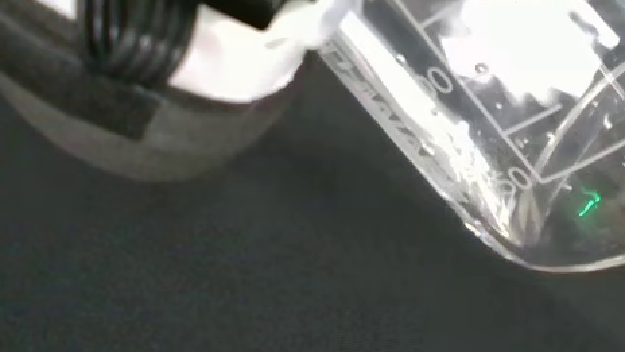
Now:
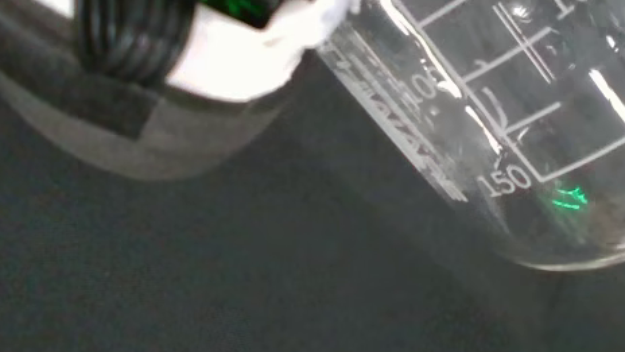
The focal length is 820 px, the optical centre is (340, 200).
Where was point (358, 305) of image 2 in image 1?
[466, 341]
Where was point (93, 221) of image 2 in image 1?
[176, 259]
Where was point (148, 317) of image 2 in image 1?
out of view
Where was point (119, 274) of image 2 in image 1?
[204, 312]
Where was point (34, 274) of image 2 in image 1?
[118, 313]
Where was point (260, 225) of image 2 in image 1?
[350, 259]
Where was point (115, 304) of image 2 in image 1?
[201, 342]
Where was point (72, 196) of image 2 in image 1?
[153, 235]
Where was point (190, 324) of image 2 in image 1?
out of view
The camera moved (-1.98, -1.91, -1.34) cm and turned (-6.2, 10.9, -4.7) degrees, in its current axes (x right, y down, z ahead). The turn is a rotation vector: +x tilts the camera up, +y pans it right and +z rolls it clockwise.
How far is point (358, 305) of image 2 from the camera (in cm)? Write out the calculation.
Same point in image 1: (466, 341)
Lens distortion: small
Without the rotation = (466, 341) rotated by (6.2, -10.9, 4.7) degrees = (300, 253)
Shift in x = 300 − 358 = -58 px
Pixels from centre = 300 − 340 = -40 px
Depth = (focal length × move right − pixels from centre × move ahead) ÷ shift = (820 × (-1.98) − (-40) × (-1.34)) ÷ (-58) = (-1623.6 − 53.6) ÷ (-58) = -1677.2 ÷ (-58) = 28.9 cm
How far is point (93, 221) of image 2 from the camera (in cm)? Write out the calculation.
Same point in image 1: (176, 259)
Lens distortion: small
Without the rotation = (176, 259) rotated by (6.2, -10.9, 4.7) degrees = (5, 150)
Shift in x = 5 − 93 = -88 px
Pixels from centre = 5 − 340 = -335 px
Depth = (focal length × move right − pixels from centre × move ahead) ÷ shift = (820 × (-1.98) − (-335) × (-1.34)) ÷ (-88) = (-1623.6 − 448.9) ÷ (-88) = -2072.5 ÷ (-88) = 23.6 cm
